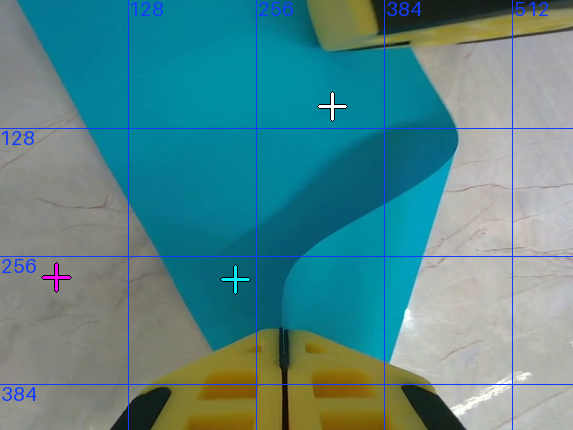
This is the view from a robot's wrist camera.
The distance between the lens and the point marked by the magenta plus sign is 0.10 meters.
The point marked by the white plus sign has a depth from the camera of 0.11 meters.
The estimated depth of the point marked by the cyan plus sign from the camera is 0.11 meters.
